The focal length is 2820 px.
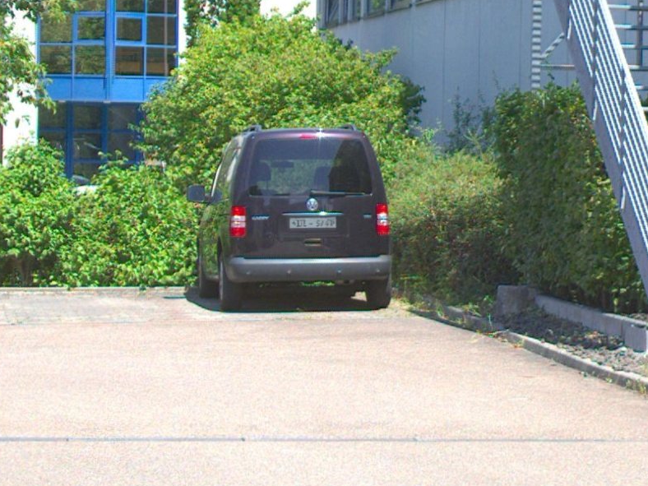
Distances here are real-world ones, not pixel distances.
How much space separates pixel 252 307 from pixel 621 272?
632 centimetres

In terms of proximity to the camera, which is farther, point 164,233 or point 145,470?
point 164,233

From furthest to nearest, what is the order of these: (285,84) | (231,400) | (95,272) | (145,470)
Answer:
(285,84) → (95,272) → (231,400) → (145,470)

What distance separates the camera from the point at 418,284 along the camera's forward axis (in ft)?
103

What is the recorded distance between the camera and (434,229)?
101 feet

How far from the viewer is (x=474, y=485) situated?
1406 cm

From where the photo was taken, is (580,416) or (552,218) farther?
(552,218)

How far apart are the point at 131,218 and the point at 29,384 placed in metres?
11.9

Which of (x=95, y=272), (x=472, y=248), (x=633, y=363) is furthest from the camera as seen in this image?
(x=95, y=272)

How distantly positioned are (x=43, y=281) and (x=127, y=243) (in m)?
1.11

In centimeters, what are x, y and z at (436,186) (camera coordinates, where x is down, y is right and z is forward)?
(-66, 130, 3277)

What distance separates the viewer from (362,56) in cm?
4602

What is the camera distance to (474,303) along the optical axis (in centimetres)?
2761

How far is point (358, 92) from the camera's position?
39.8 meters

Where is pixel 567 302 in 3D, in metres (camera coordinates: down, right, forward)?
(0.54, 2.21, 25.66)

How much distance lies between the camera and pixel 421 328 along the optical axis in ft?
84.5

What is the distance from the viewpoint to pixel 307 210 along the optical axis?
28.1m

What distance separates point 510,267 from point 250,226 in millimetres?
2615

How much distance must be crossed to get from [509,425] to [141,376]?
4800 mm

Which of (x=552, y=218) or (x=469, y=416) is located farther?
(x=552, y=218)

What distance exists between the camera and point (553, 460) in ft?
50.2

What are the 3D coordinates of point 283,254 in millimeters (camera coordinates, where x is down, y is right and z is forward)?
(112, -402, 28087)

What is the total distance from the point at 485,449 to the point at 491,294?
38.8ft
